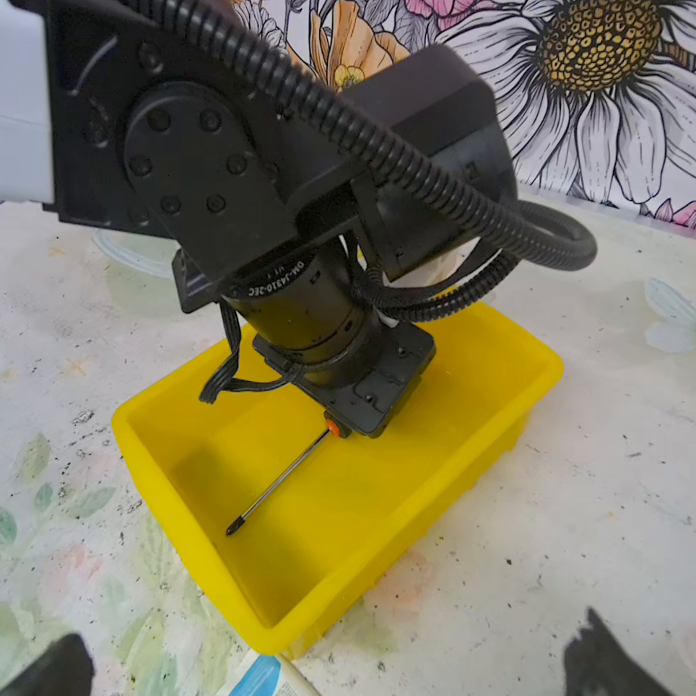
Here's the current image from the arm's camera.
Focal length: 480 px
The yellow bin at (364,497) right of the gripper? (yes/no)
yes
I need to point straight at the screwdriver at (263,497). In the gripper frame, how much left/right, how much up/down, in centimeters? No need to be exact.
Go 4 cm left and 14 cm down.
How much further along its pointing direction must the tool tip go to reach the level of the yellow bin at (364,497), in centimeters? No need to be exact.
21 cm forward.
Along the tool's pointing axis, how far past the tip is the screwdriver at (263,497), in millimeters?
Something like 211 mm.
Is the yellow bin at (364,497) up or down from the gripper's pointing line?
Go down.
